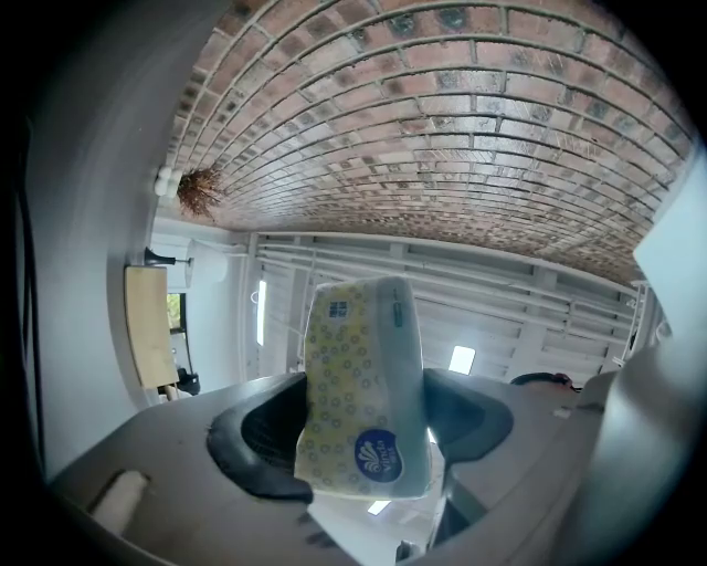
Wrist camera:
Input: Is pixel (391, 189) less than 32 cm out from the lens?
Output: no
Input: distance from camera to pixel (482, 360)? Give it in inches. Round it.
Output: Roughly 57 in.
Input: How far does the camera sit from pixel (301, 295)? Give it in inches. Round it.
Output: The depth is 107 in.
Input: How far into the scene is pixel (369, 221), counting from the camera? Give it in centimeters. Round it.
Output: Looks like 121 cm.
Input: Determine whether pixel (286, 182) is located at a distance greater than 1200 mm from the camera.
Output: no
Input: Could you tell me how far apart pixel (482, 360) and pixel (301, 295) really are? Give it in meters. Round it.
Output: 2.67 m
